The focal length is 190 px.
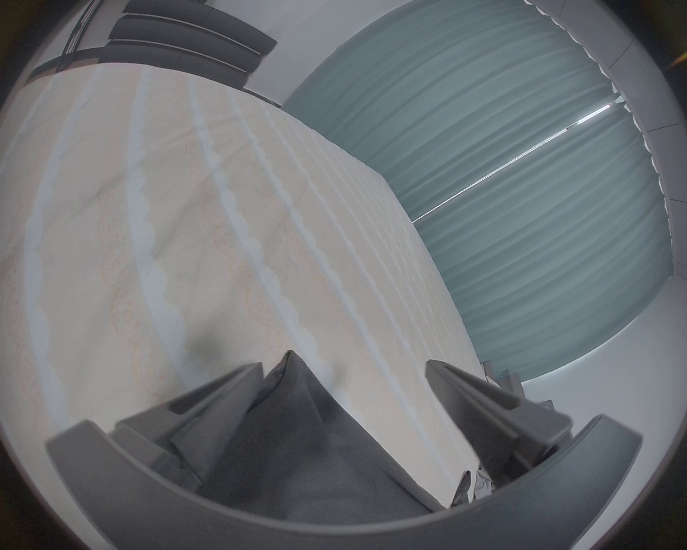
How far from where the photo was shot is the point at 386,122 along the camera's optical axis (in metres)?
1.08

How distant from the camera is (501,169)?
845mm

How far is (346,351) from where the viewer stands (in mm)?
167

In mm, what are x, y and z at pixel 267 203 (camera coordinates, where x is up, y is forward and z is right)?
(73, 176, -77)

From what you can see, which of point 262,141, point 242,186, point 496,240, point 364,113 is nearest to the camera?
point 242,186

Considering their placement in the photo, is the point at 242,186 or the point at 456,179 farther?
the point at 456,179

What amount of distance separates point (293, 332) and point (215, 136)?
0.741 ft

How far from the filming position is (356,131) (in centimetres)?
119.6

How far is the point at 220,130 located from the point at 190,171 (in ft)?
0.32

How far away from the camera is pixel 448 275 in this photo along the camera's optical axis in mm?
1212

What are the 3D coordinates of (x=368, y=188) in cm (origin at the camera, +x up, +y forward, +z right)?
(27.5, 55.6, 8.1)

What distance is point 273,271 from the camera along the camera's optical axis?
0.15 m

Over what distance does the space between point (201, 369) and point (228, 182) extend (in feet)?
0.51

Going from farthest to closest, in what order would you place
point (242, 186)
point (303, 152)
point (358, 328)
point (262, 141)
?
point (303, 152)
point (262, 141)
point (358, 328)
point (242, 186)

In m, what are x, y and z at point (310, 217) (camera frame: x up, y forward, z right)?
(0.070, 0.223, -0.040)

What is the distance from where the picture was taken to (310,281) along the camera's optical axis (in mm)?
173

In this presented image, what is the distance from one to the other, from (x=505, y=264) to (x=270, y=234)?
56.31 inches

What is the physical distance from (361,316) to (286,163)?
0.24 meters

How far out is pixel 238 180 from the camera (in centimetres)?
15.8

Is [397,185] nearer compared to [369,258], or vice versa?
[369,258]

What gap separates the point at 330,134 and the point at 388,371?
1.67 meters

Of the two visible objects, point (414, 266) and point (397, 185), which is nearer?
point (414, 266)

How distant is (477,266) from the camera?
1.09 meters
